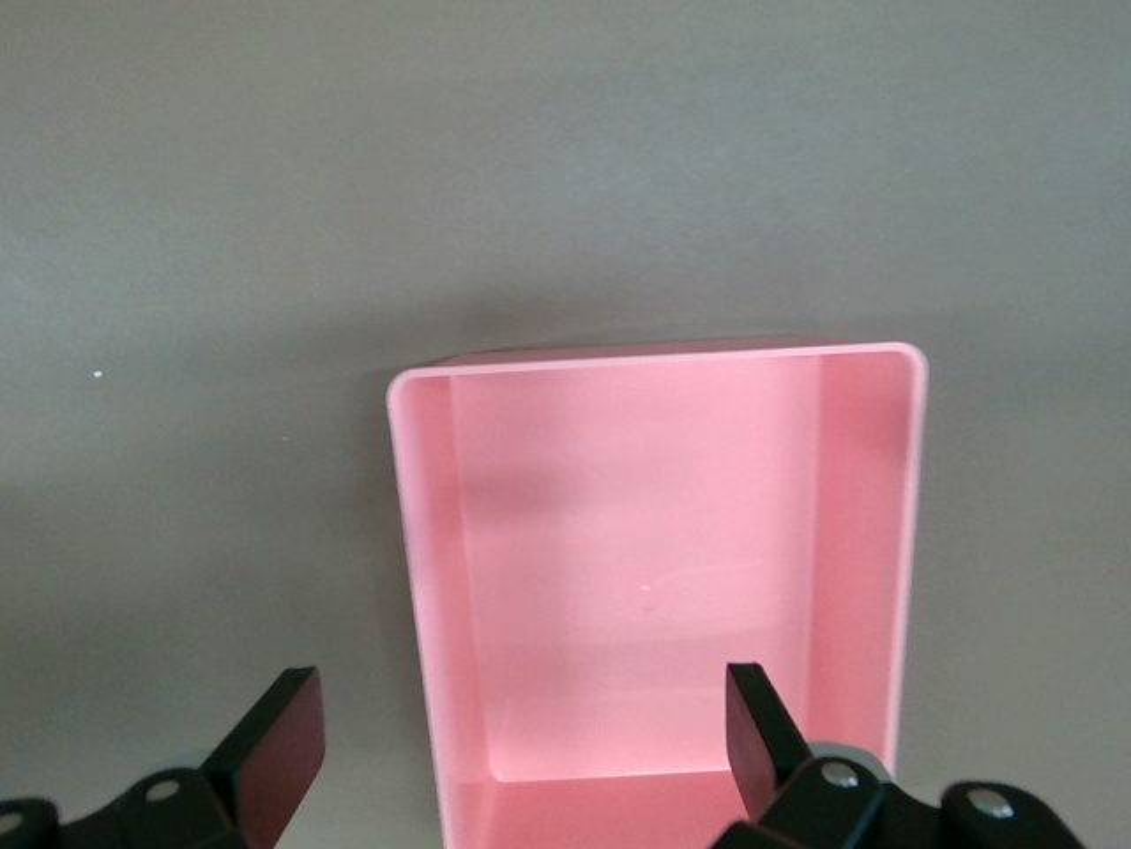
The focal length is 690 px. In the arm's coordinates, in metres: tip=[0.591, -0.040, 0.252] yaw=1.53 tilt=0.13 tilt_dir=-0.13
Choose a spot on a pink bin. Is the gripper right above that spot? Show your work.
Pink bin: at (644, 566)
Going straight down, the gripper lands at: (551, 426)
Offset right in the picture: about 0.057 m
Offset up in the picture: about -0.092 m
Picture right, in the arm's axes = (cos(yaw), sin(yaw)) = (cos(1.53), sin(1.53)) = (0.041, 0.999)
Picture up, in the arm's axes = (-sin(yaw), cos(yaw)) = (-0.999, 0.041)
Move = offset right * picture right + offset up * picture up = 0.057 * (0.041, 0.999) + (-0.092) * (-0.999, 0.041) = (0.094, 0.053) m
Target = tip + move = (0.591, -0.040) + (0.094, 0.053) = (0.685, 0.013) m
Length of the move = sqrt(0.094^2 + 0.053^2) = 0.108 m
Lined up (within 0.02 m)? 0.108 >= 0.02, so no
